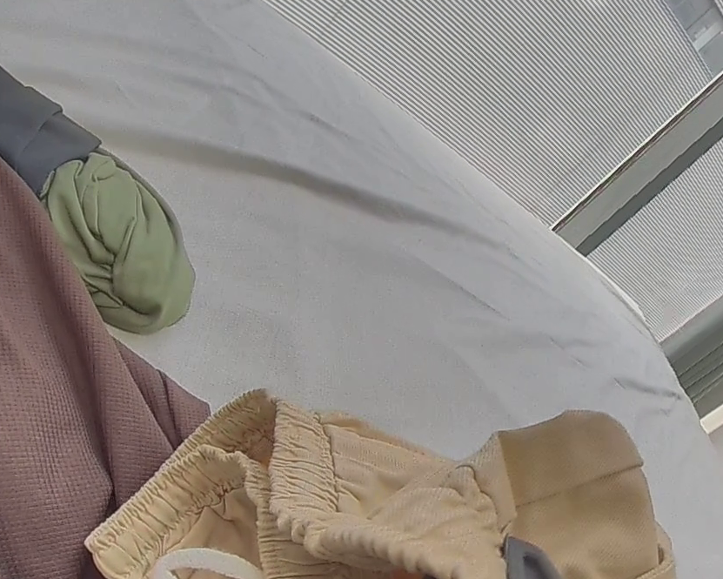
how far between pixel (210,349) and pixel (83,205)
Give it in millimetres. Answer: 125
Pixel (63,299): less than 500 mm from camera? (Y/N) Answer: Y
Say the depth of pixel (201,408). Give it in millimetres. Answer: 269
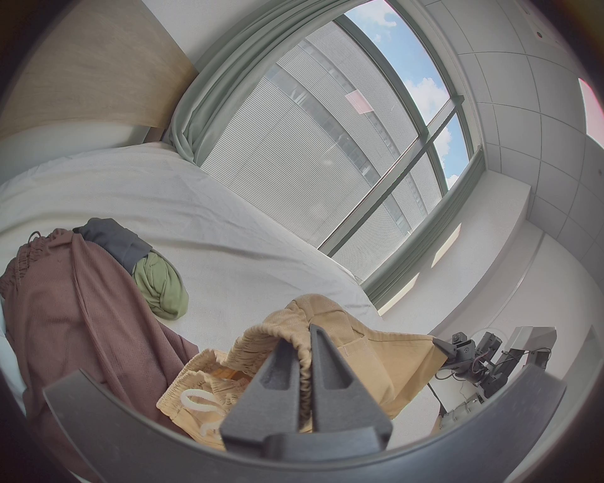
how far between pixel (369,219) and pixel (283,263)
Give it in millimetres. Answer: 1107
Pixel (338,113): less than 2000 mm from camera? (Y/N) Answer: Y
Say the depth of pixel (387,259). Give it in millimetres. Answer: 1805
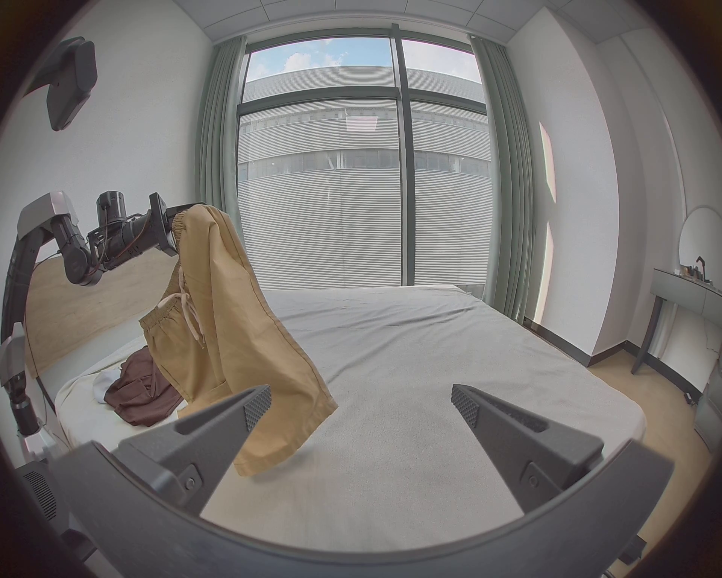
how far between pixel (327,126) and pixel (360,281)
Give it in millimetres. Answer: 1334
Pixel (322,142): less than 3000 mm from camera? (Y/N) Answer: Y
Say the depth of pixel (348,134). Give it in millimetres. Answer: 1326
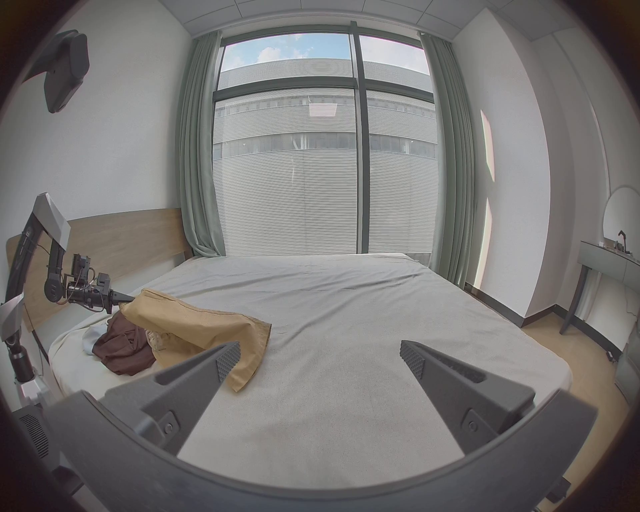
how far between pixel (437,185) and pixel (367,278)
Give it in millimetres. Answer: 1235
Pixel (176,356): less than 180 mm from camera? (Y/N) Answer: N
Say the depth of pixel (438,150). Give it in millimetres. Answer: 1227
